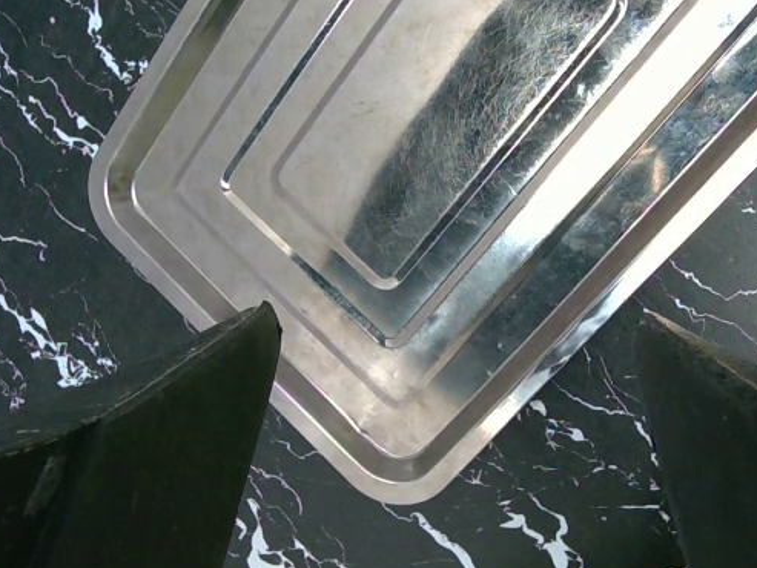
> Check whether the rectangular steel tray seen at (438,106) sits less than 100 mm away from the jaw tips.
Nope
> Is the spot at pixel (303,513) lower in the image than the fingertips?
Yep
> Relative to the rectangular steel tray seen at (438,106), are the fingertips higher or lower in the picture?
Lower
